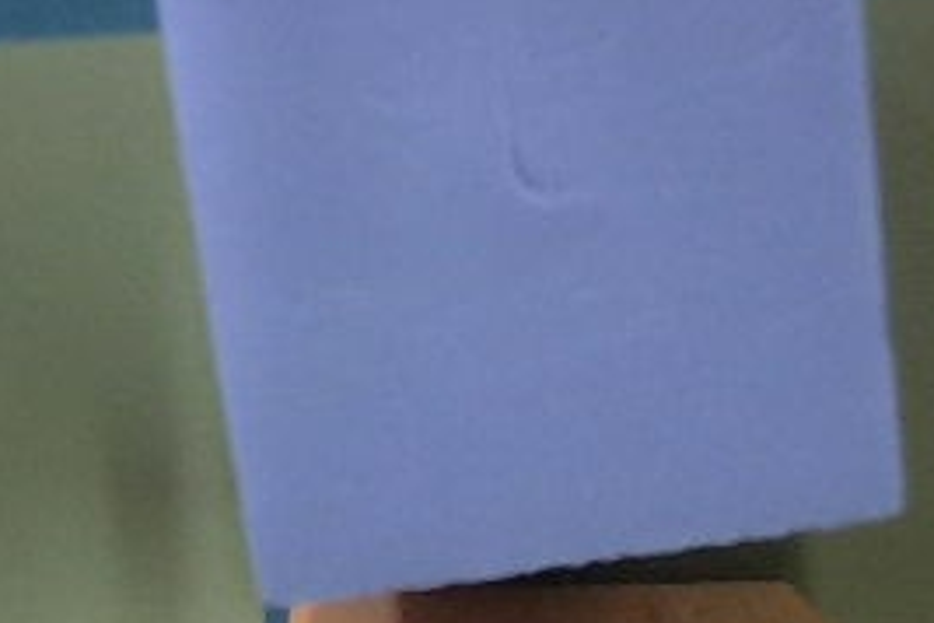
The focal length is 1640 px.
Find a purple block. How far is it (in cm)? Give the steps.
Location: (526, 120)
Endpoints: (205, 262), (872, 161)
Size in pixels = √((872 − 205)² + (262 − 161)²) = 675 px
Physical size ≈ 5.7 cm
Distance = focal length × physical size ÷ size in pixels = 1640 × 5.7 ÷ 675 = 13.8 cm
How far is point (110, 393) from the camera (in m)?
0.206
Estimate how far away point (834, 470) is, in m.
0.141
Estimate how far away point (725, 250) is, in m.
0.138
